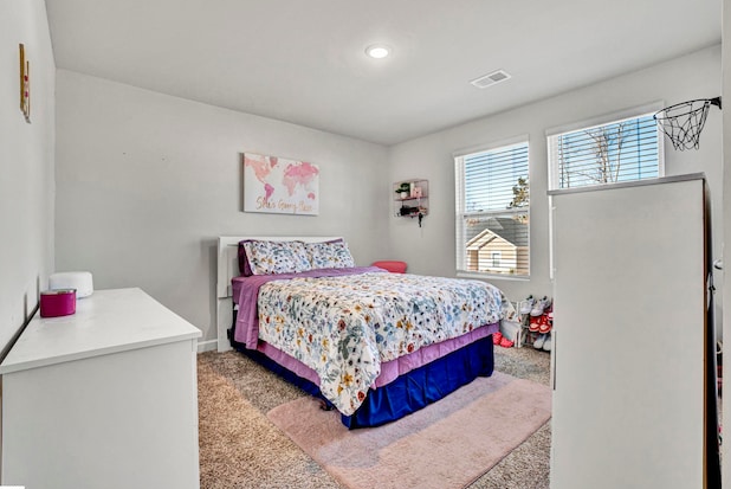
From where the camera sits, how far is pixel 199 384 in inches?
102

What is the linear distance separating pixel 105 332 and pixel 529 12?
8.85ft

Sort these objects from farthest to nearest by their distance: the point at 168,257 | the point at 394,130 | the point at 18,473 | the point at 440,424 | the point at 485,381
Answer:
the point at 394,130
the point at 168,257
the point at 485,381
the point at 440,424
the point at 18,473

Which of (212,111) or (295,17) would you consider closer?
(295,17)

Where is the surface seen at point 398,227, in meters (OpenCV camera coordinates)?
(0.47, -0.24, 5.01)

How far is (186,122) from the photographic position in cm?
338

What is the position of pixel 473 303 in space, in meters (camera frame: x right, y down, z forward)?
(0.81, 0.44, 2.58)

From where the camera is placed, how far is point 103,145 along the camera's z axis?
2.97m

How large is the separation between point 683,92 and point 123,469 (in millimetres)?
3971

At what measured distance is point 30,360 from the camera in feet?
2.84

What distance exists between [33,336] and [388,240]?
4.29 meters

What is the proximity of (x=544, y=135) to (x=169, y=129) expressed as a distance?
3.61 meters

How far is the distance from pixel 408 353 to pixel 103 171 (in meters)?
2.91

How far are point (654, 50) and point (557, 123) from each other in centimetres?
88

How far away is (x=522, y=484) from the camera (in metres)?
1.51

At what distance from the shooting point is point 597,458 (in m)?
1.04

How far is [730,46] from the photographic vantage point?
0.67 meters

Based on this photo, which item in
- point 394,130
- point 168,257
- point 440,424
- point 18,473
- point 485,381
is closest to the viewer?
point 18,473

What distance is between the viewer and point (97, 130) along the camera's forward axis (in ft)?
9.68

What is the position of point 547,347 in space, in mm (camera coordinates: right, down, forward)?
(1700, 962, 3243)

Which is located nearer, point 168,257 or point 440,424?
point 440,424

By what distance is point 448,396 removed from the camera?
2386 mm

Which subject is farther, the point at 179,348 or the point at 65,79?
the point at 65,79
